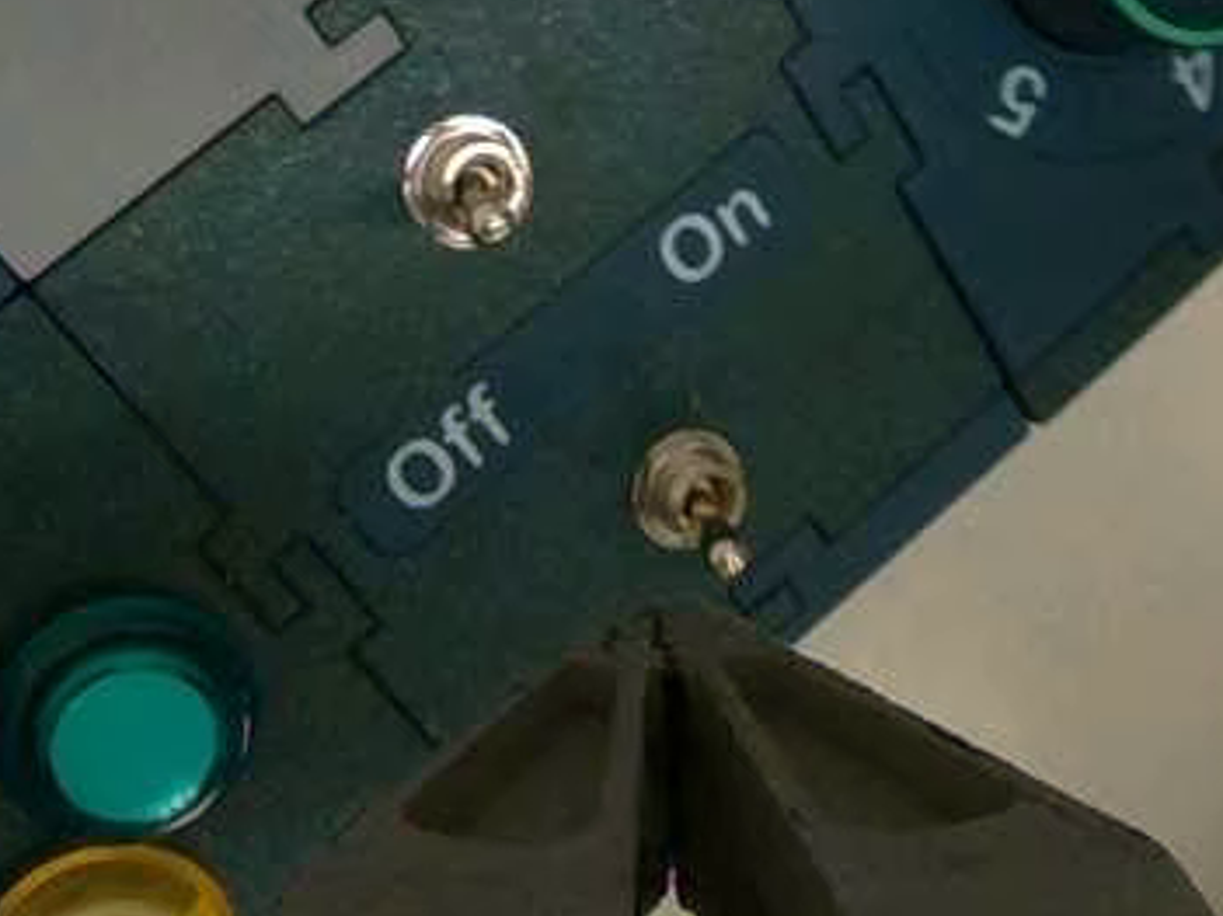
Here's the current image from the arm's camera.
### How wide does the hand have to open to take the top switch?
about 1.7 cm

